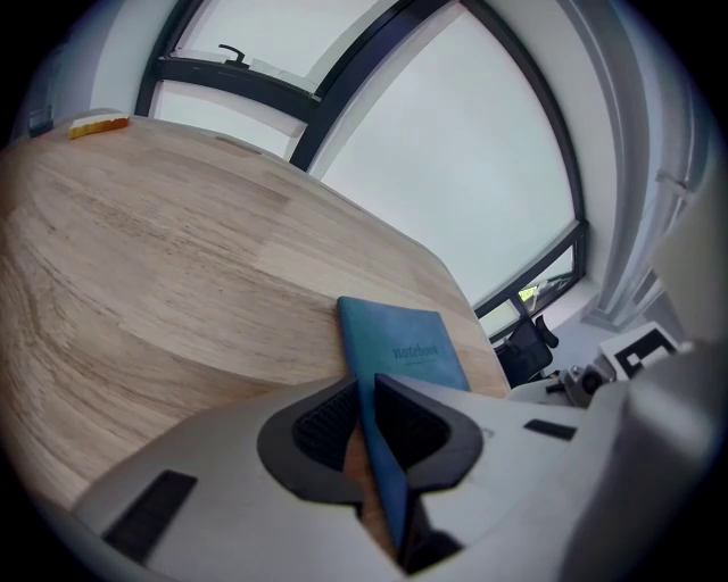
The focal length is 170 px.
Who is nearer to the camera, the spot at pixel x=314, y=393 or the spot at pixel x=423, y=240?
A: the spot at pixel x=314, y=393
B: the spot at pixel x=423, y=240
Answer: A
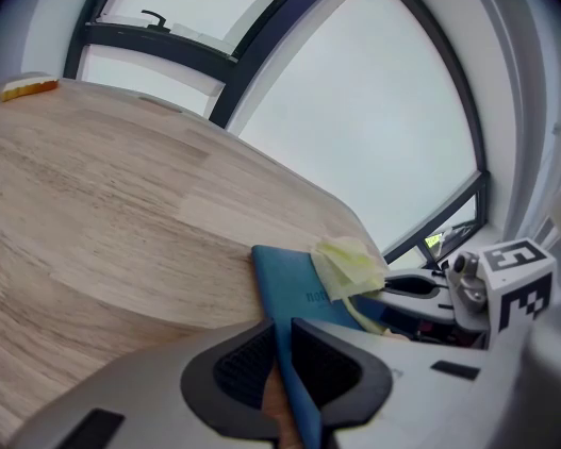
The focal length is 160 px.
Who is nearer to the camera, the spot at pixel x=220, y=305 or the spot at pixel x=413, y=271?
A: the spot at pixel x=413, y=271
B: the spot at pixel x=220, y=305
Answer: B
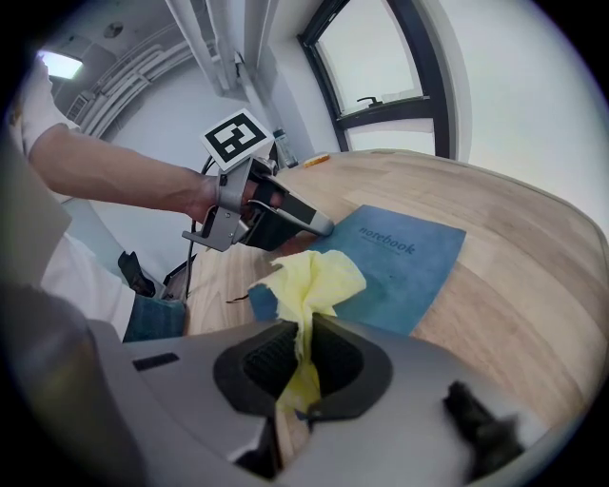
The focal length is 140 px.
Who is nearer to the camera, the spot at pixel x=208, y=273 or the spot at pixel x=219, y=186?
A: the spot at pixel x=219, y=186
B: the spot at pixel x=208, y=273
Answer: A
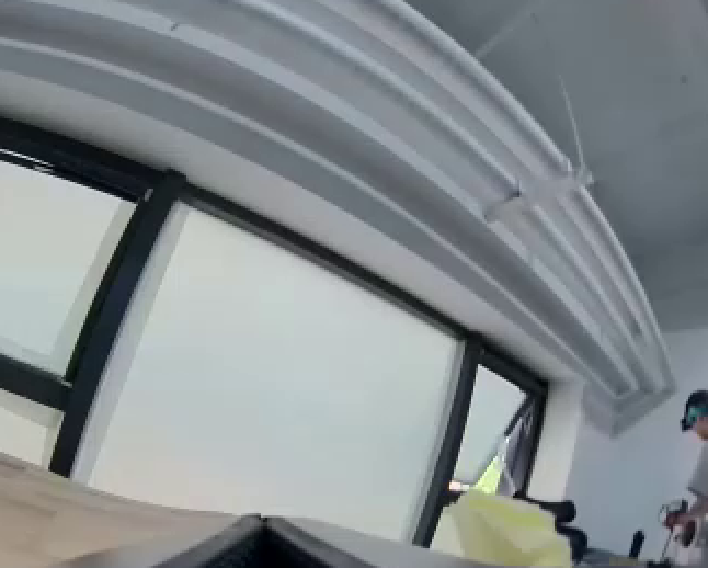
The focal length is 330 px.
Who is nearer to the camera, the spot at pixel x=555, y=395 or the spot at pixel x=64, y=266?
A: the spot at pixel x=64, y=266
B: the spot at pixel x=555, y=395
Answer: A
